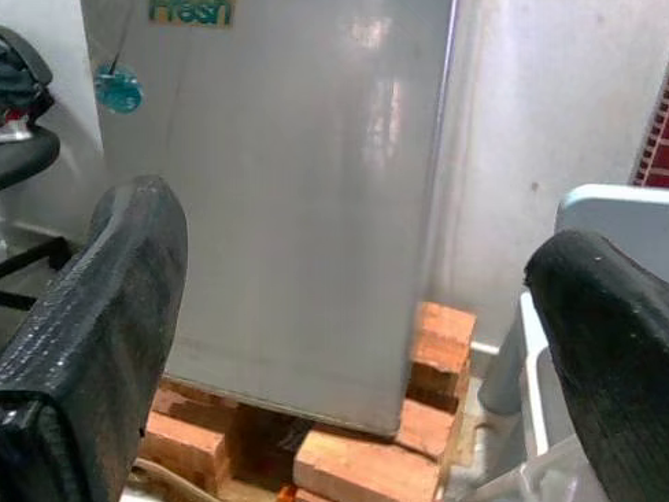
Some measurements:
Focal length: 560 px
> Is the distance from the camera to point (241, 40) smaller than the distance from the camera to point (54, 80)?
yep
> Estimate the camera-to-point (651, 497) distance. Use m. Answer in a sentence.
From the viewpoint of this photo, point (651, 497) is 0.078 m away.
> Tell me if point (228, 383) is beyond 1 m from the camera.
nope
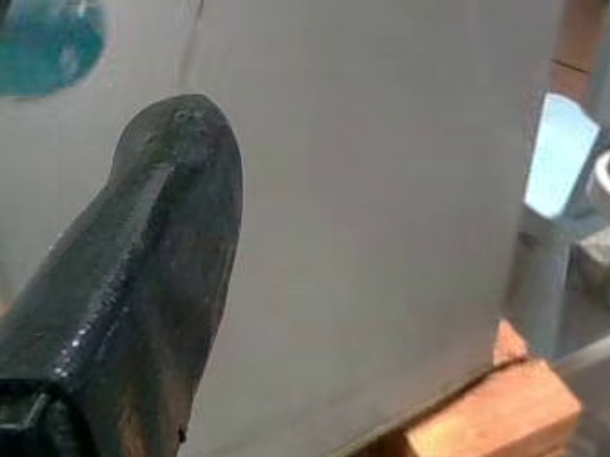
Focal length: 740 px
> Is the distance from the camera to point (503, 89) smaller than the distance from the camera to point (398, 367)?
yep
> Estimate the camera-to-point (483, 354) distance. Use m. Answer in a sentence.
From the viewpoint of this photo, point (483, 354) is 0.794 m away.
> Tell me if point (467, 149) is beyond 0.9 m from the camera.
nope
